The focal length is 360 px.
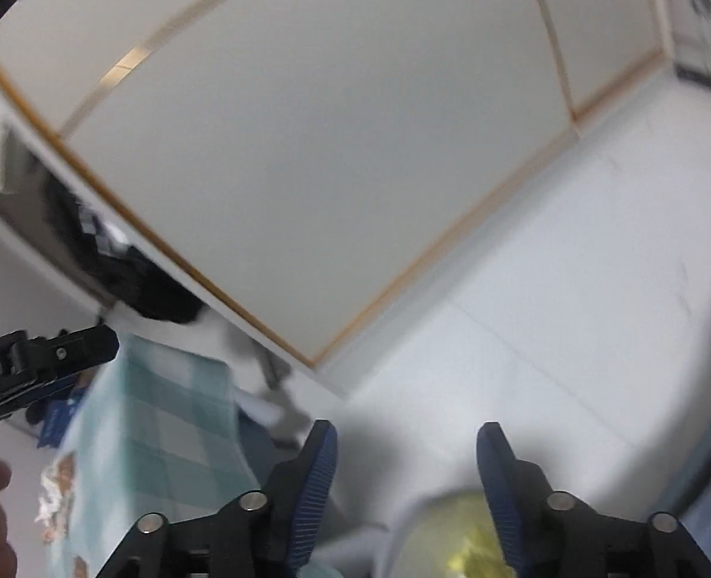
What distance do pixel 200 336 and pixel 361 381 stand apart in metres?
0.734

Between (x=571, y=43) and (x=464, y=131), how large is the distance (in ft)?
1.210

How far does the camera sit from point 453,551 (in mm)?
361

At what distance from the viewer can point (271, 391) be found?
0.840 metres

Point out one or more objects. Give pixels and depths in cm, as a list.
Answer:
- wrapper (485, 576): 34.4 cm

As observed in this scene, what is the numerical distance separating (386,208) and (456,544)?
0.483 meters

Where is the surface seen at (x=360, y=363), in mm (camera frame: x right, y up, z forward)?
(8, -140, 673)

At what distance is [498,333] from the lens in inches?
24.32

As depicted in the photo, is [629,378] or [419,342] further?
[419,342]

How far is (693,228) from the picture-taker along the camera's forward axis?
49.4 cm

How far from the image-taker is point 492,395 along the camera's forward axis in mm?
557

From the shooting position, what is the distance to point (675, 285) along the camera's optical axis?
46.6cm

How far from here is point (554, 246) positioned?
2.159ft

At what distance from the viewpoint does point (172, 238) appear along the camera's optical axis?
414mm

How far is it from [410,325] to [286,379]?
0.339 m

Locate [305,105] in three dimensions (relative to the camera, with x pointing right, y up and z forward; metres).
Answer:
(-0.069, 0.230, 0.415)

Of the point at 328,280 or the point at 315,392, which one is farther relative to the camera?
the point at 315,392

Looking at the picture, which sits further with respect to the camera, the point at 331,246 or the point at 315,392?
the point at 315,392
